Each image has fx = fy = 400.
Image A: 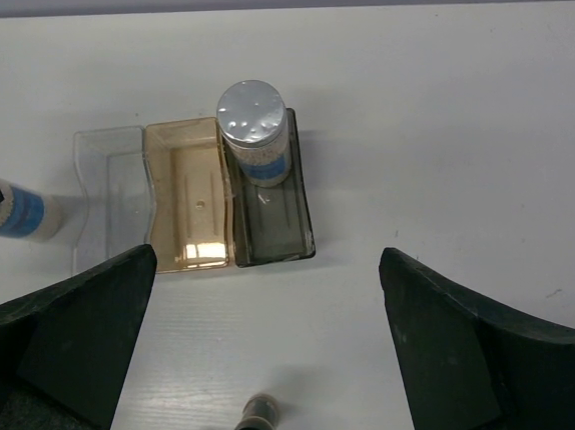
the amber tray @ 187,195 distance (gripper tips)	339mm.
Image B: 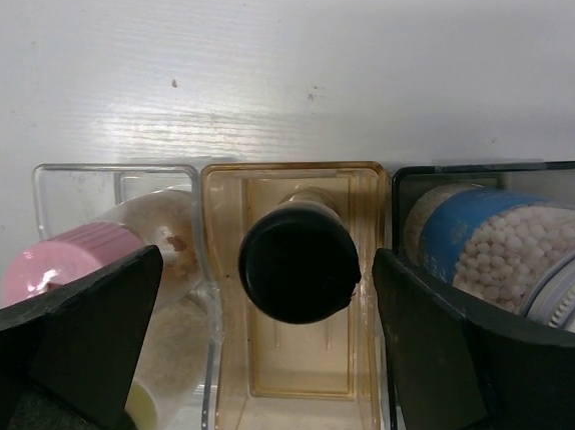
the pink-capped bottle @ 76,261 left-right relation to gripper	Left.
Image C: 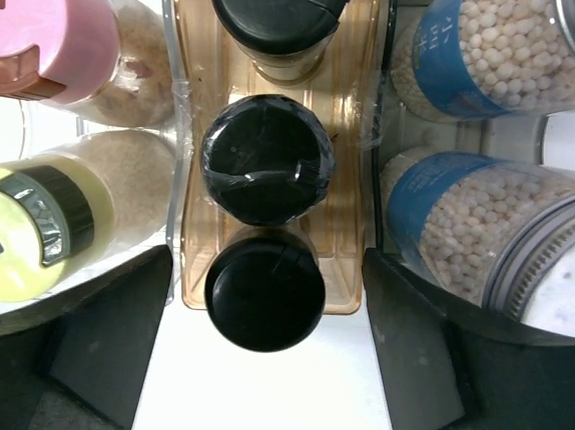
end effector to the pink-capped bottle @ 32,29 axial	28mm.
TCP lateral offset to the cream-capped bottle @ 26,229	74mm left.
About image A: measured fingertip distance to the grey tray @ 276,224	308mm.
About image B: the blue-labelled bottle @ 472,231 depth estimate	138mm.
